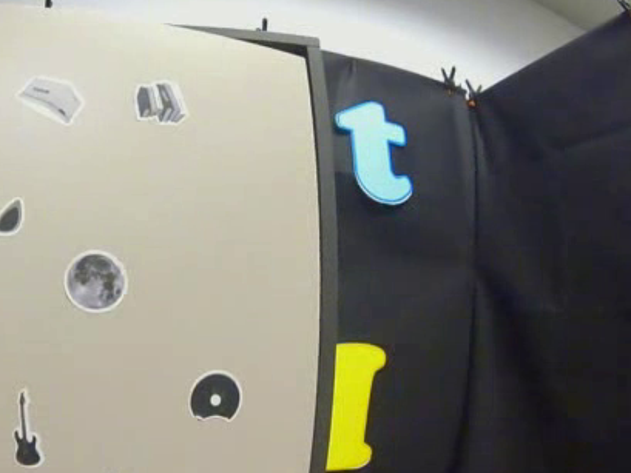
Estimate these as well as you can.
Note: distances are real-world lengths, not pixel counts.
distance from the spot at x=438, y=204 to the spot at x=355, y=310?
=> 40.0cm
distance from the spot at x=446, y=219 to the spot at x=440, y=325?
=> 29.9cm
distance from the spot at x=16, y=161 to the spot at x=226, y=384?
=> 26.5cm
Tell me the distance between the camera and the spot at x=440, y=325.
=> 118.9cm
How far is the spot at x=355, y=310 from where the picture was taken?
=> 108.3cm
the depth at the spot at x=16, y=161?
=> 32.3cm
